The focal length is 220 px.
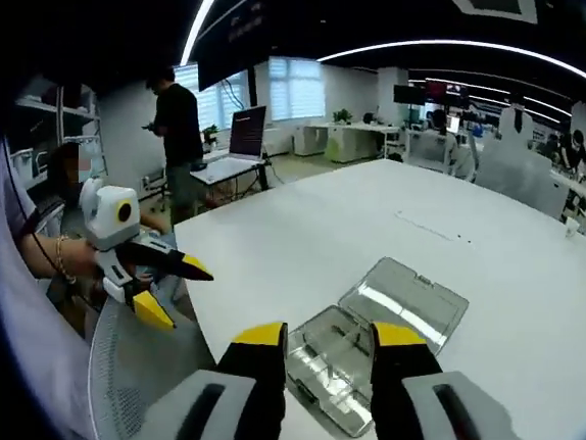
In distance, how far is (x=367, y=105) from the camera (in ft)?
17.492

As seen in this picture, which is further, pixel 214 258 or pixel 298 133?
pixel 298 133

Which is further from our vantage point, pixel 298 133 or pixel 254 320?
pixel 298 133

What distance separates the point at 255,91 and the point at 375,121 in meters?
4.084

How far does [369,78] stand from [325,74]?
1.507 m

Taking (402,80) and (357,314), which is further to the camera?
(402,80)

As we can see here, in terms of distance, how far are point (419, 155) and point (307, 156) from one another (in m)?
3.233

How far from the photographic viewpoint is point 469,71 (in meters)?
2.852

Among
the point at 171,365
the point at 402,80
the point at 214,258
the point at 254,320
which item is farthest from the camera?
the point at 402,80

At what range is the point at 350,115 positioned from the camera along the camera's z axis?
4033 mm

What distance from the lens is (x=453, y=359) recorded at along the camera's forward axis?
0.195 metres

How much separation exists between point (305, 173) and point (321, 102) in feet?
8.219

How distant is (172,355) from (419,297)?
1.195 ft

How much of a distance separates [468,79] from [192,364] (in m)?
6.439

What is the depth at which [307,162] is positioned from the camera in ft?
14.164

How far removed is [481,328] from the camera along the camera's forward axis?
0.219 m

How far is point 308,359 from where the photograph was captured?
25.5 cm

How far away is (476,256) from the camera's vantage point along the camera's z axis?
1.213 feet

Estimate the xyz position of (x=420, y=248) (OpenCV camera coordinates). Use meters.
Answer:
(0.296, 0.066, 0.439)

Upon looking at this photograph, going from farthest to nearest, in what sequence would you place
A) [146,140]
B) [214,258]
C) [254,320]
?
[146,140] → [214,258] → [254,320]

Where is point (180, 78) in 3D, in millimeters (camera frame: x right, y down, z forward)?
(-2357, -2818, 3178)

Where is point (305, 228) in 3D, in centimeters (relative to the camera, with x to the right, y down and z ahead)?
(3.5, 2.2, 58.3)

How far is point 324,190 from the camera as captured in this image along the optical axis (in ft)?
2.710
